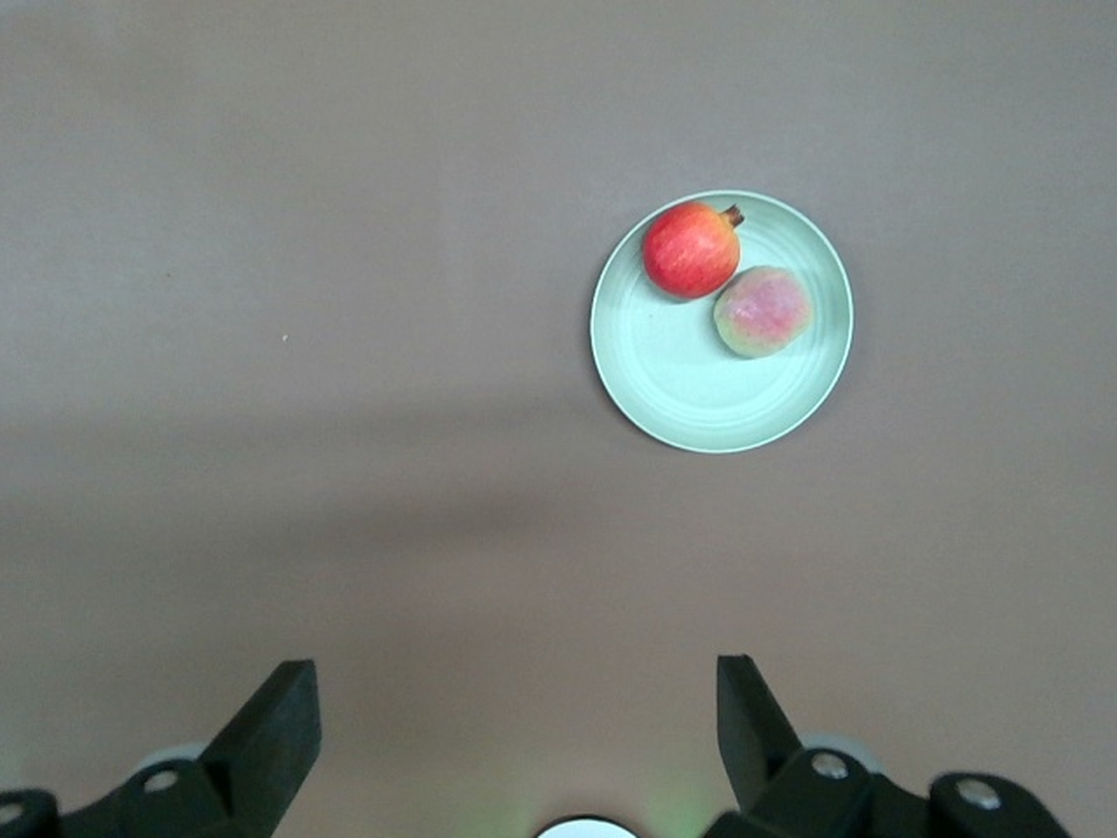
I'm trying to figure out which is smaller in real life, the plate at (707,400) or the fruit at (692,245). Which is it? The fruit.
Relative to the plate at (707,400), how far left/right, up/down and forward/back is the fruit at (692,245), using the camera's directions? Left by 0.029m, then up by 0.120m, then back by 0.078m.
